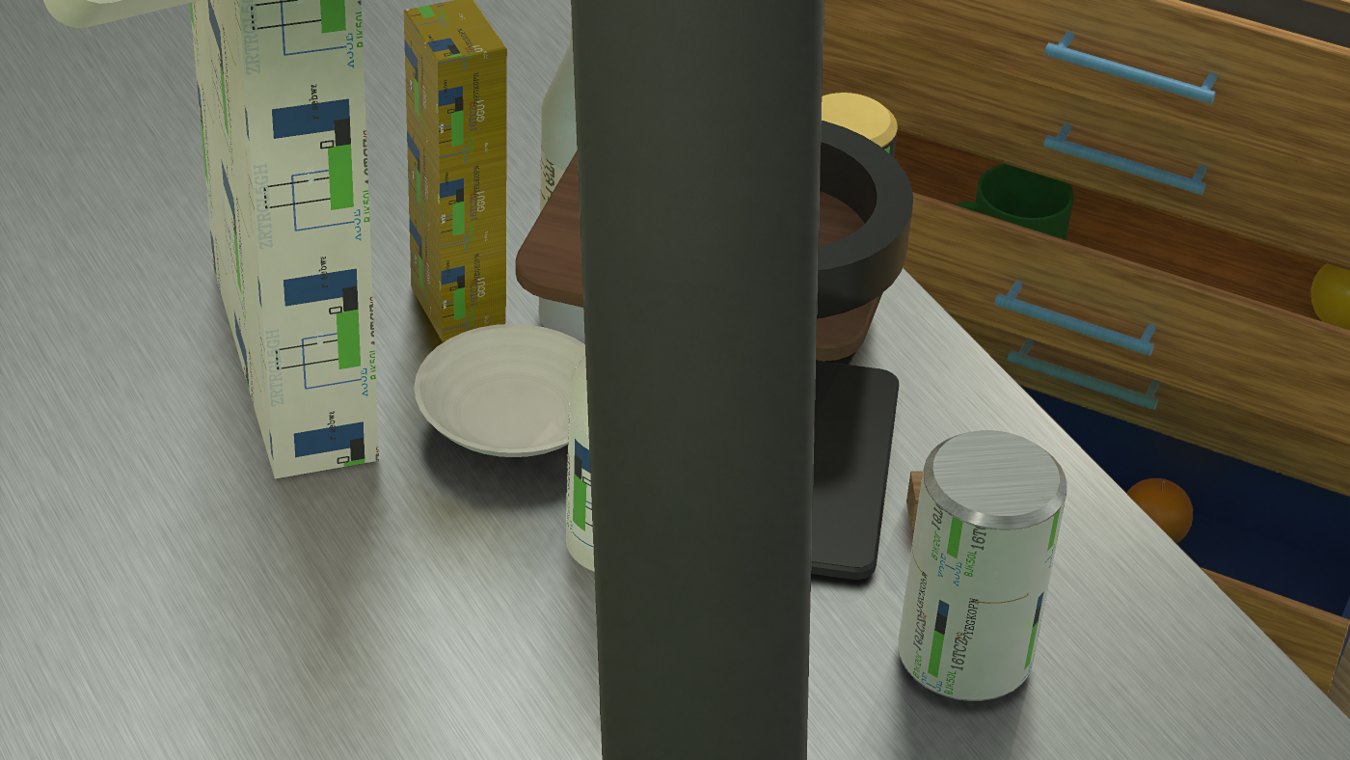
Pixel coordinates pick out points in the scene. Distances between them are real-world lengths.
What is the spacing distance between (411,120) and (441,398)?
14.9 cm

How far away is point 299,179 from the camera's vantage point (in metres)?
1.213

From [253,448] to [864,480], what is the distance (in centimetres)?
32.0

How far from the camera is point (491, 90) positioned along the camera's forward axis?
4.344ft

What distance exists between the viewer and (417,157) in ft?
4.519

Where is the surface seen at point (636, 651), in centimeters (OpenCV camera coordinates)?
(-1.2, 8.3, 78.3)

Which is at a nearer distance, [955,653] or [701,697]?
[701,697]

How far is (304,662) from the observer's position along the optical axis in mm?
1234

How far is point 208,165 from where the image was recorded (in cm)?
138.8

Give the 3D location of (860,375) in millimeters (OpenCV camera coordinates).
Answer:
(101, -2, 1401)

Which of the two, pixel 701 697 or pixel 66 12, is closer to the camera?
pixel 701 697

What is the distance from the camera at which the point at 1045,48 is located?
218.2 centimetres

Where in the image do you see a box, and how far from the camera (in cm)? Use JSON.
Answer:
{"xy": [456, 165], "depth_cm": 134.5}

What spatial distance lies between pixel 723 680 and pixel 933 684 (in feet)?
1.523

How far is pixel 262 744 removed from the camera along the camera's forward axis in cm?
119.3

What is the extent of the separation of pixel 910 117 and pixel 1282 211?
1.154ft

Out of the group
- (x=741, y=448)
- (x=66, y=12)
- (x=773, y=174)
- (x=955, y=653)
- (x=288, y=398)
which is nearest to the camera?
(x=773, y=174)

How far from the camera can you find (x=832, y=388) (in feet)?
4.568
